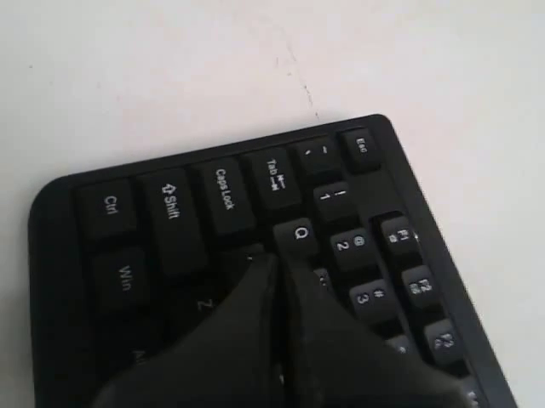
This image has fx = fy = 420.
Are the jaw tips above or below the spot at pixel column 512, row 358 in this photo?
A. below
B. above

B.

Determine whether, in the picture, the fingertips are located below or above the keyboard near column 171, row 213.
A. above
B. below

B.

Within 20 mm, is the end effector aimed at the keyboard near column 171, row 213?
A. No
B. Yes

A.

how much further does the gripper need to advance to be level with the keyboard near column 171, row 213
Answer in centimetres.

2.9 cm

